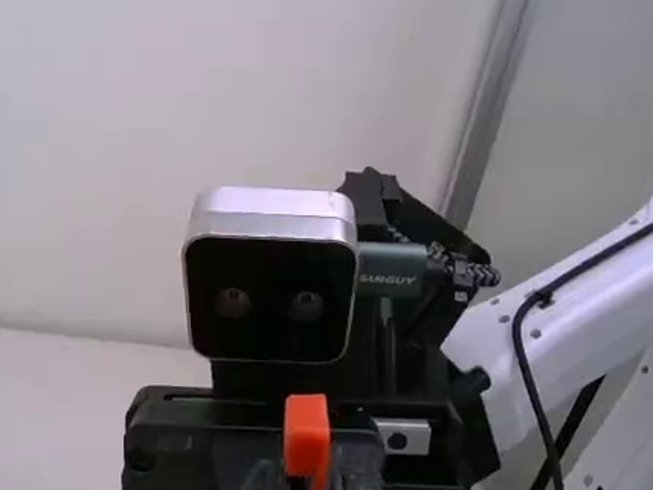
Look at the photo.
Is it the case that pixel (368, 252) is closer to the camera than pixel (197, 132)? (yes/no) Answer: yes
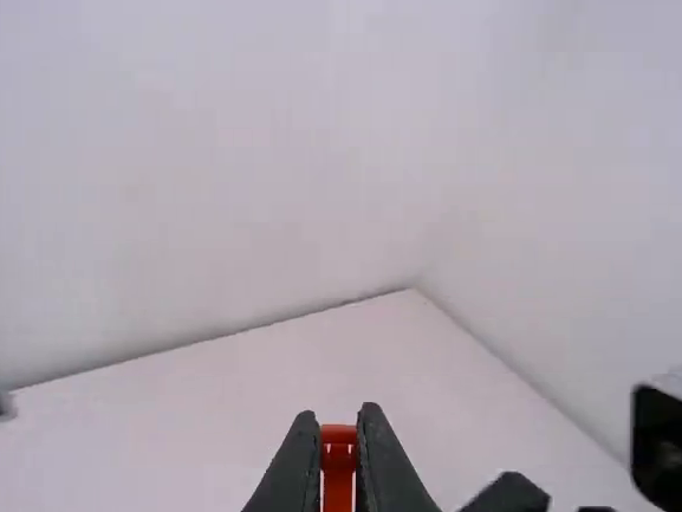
Is it the case that pixel (200, 261) is closer to the camera than pixel (595, 381)? (yes/no) Answer: yes
